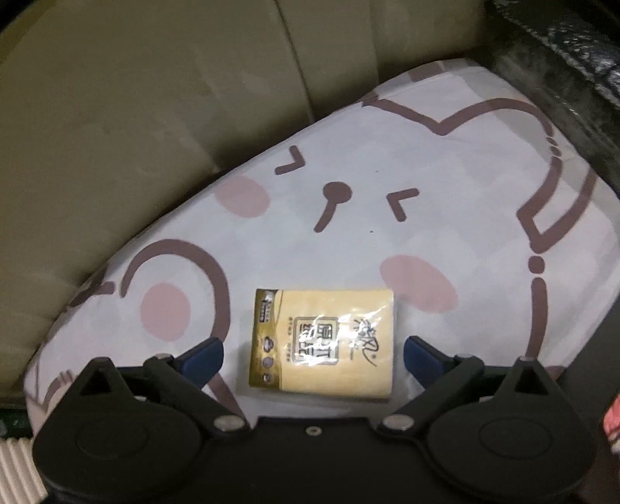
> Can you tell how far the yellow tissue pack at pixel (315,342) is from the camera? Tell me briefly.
Looking through the camera, the yellow tissue pack at pixel (315,342) is about 5.0in away.
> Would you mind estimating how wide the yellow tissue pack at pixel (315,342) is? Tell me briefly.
In reality, the yellow tissue pack at pixel (315,342) is 2.6in wide.
